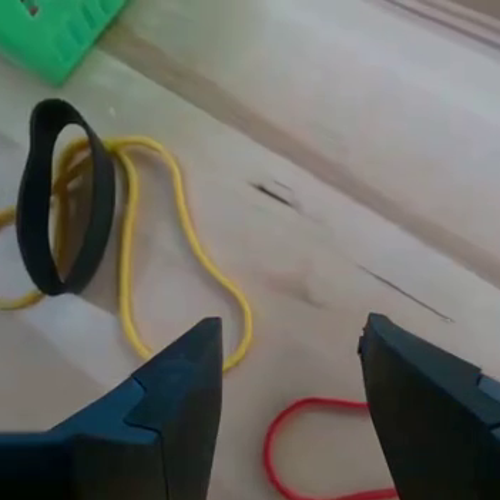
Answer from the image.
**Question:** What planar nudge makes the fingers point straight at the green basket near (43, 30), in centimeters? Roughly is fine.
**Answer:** 7 left / 7 up

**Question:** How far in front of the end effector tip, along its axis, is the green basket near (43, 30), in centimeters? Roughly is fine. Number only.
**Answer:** 6

